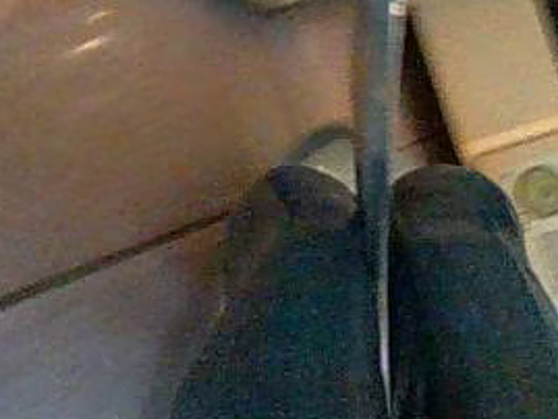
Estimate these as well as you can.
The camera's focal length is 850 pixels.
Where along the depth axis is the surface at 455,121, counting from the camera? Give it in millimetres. 311 millimetres or so.
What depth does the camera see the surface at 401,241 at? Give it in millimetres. About 77 millimetres from the camera.
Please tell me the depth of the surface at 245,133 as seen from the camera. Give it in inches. The depth is 7.1 inches.
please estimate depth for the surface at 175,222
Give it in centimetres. 14.9 centimetres.
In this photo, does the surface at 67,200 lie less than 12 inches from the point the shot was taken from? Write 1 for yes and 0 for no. 1
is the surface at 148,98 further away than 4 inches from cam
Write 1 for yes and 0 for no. 1
